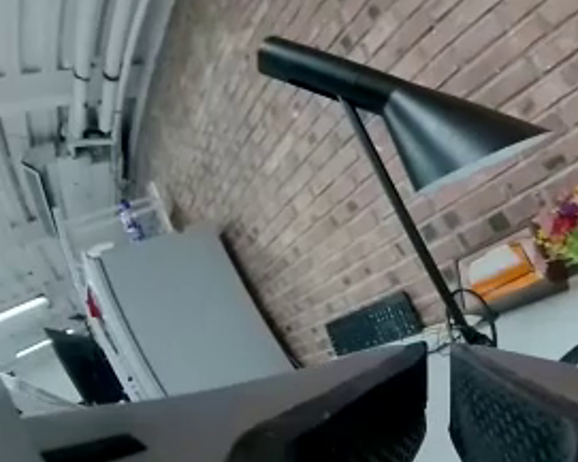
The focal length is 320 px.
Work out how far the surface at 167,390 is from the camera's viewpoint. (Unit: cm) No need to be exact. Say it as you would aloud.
one hundred twenty-two centimetres
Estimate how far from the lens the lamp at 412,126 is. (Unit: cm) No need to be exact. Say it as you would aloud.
twenty-seven centimetres
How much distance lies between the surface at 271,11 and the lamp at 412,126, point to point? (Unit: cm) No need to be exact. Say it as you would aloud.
ninety-two centimetres
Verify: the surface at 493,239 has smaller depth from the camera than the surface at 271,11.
yep
